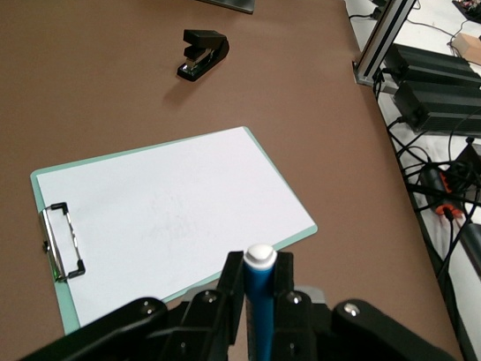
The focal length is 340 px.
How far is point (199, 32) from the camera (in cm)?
61.7
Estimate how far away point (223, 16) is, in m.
0.848
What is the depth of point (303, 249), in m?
0.456
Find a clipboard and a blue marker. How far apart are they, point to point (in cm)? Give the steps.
Clipboard: pixel (160, 213), depth ≈ 43.0 cm
Blue marker: pixel (259, 259), depth ≈ 14.1 cm
Gap across the image ≈ 15.1 cm
Depth gap = 43.0 - 14.1 = 28.9 cm
Distance = sqrt(gap across the image^2 + depth gap^2) = sqrt(15.1^2 + 28.9^2) = 32.6 cm
